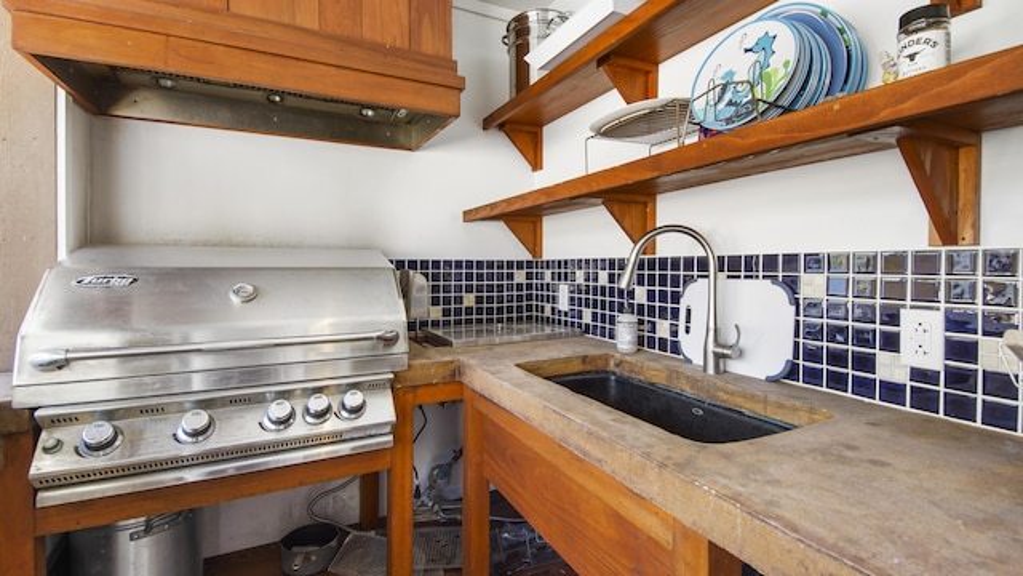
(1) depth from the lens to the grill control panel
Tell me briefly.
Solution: It's 103.2 centimeters away.
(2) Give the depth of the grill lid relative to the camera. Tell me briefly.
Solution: 110.8 centimeters, roughly.
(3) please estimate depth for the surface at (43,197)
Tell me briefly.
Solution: About 115.8 centimeters.
